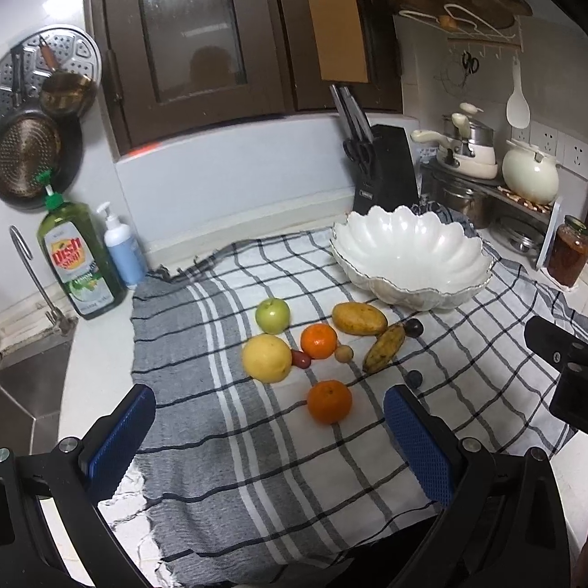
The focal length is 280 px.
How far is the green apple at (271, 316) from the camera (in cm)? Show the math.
Actual span ≈ 4.6 cm
Edges: (255, 316), (290, 316)
Span in the image = 290 - 255 = 35 px
Distance from the camera = focal length * actual span / span in the image = 280 * 4.6 / 35 = 36.8 cm
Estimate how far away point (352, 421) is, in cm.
27.4
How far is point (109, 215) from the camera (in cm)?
43.7
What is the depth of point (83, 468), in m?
0.055
